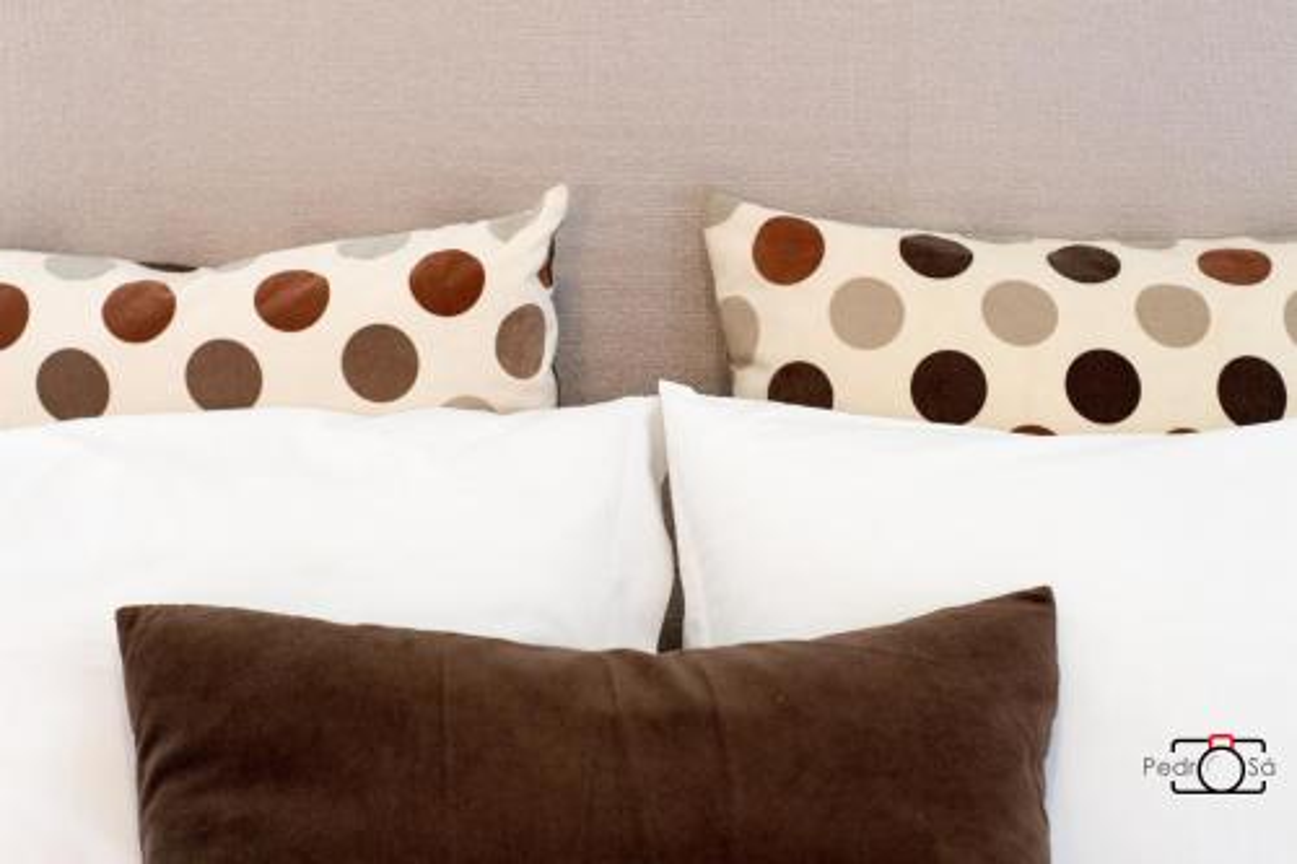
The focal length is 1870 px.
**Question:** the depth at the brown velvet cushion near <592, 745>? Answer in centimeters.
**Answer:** 100.9 centimeters.

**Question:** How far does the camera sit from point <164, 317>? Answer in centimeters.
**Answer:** 129.3 centimeters.

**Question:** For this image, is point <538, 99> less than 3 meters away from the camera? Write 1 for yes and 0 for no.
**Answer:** 1

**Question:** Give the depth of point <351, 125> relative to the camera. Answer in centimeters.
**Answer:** 138.4 centimeters.

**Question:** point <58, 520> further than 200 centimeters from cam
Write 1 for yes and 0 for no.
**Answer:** 0

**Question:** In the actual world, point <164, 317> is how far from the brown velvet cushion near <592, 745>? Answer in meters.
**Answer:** 0.485 meters.

